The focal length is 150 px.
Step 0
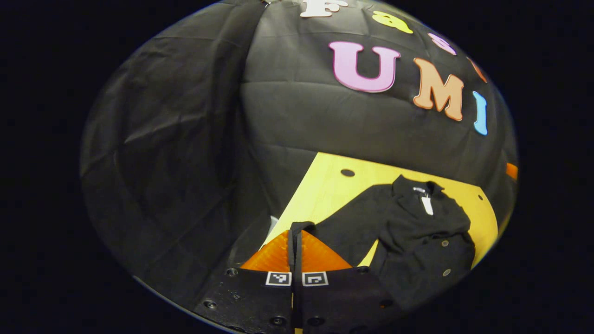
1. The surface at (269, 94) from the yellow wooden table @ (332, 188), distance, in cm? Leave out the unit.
53.7
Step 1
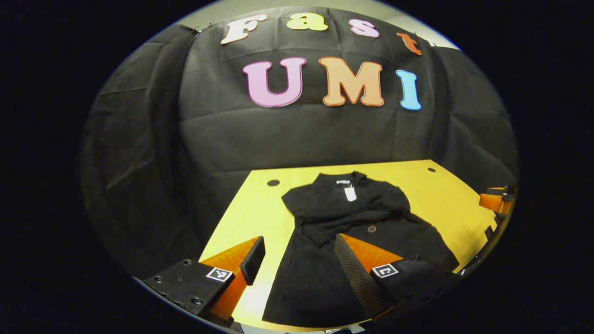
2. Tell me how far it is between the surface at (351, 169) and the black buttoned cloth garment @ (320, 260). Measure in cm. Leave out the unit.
51.4
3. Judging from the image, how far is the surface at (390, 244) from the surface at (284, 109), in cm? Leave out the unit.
69.6
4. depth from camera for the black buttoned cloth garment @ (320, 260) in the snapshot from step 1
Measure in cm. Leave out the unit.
23.9
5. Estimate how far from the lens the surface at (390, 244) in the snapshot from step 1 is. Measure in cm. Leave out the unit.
23.5
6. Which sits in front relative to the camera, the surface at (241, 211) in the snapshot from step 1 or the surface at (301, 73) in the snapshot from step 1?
surface at (241, 211) in the snapshot from step 1
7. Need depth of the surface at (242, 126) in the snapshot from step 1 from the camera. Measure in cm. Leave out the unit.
65.9
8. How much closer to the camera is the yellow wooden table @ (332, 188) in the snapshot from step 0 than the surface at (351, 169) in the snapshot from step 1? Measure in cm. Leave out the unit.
25.5
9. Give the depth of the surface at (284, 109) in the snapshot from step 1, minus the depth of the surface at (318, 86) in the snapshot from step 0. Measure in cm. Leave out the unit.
10.6
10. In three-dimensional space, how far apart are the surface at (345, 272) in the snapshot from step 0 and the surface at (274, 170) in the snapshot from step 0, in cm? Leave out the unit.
75.4
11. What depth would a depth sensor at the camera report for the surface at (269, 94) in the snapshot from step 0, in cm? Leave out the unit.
58.9
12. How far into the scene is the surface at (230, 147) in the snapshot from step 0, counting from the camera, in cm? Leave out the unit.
61.4
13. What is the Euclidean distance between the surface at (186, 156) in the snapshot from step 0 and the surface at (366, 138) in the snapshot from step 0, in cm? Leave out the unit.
68.7
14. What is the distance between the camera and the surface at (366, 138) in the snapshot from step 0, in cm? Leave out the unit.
57.9
